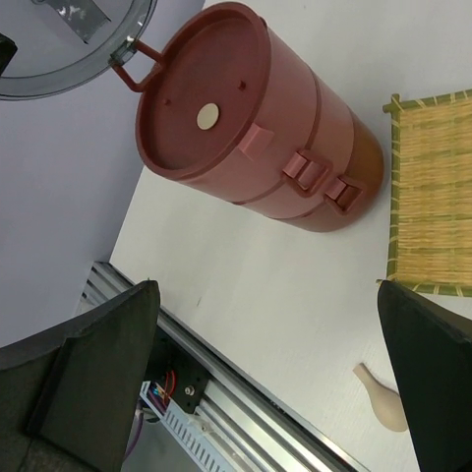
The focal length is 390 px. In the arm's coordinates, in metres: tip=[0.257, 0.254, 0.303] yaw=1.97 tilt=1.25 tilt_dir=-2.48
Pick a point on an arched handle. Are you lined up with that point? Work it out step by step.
Arched handle: pixel (138, 88)
Where the gripper would land if lowered straight down: (455, 326)
Offset right in the image: about -0.171 m
Offset up in the image: about 0.198 m
Image right, in the arm's axes = (cos(yaw), sin(yaw)) = (cos(1.97), sin(1.97)) = (-0.389, 0.921)
Image up, in the arm's axes = (-sin(yaw), cos(yaw)) = (-0.921, -0.389)
Move = offset right * image right + offset up * image up = -0.171 * (-0.389, 0.921) + 0.198 * (-0.921, -0.389) = (-0.116, -0.235) m
New position = tip + move = (0.257, 0.254) + (-0.116, -0.235) = (0.141, 0.019) m
Distance to move = sqrt((-0.116)^2 + (-0.235)^2) = 0.262 m
Lined up (within 0.02 m)? 0.262 >= 0.02, so no
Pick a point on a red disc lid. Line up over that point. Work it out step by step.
Red disc lid: pixel (200, 105)
Where the gripper would land if lowered straight down: (455, 326)
Offset right in the image: about -0.115 m
Offset up in the image: about 0.167 m
Image right, in the arm's axes = (cos(yaw), sin(yaw)) = (cos(1.97), sin(1.97)) = (-0.389, 0.921)
Image up, in the arm's axes = (-sin(yaw), cos(yaw)) = (-0.921, -0.389)
Move = offset right * image right + offset up * image up = -0.115 * (-0.389, 0.921) + 0.167 * (-0.921, -0.389) = (-0.109, -0.171) m
New position = tip + move = (0.257, 0.254) + (-0.109, -0.171) = (0.148, 0.083) m
Distance to move = sqrt((-0.109)^2 + (-0.171)^2) = 0.203 m
Lined up before moving (within 0.02 m)? 0.203 >= 0.02, so no
